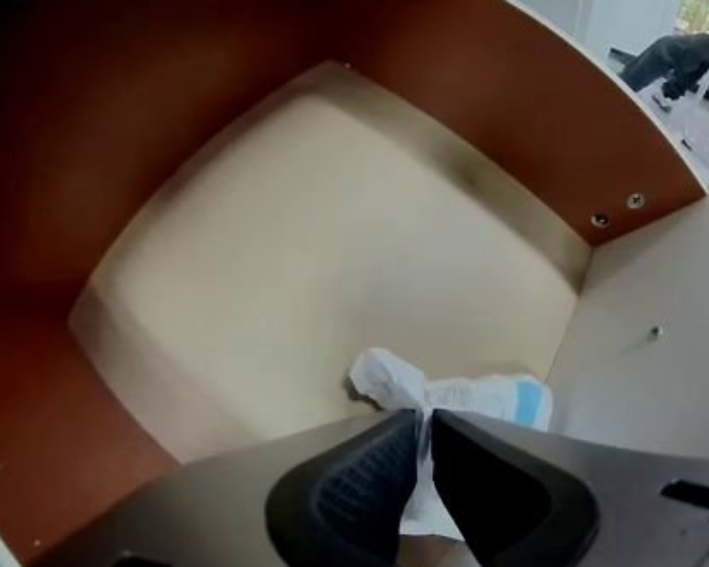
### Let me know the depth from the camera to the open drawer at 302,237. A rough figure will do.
about 7 inches

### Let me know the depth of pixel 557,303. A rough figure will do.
about 6 inches

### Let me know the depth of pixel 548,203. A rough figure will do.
about 7 inches

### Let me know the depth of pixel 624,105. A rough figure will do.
about 3 inches

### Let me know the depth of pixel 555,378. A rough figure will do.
about 6 inches

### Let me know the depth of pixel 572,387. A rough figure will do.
about 5 inches

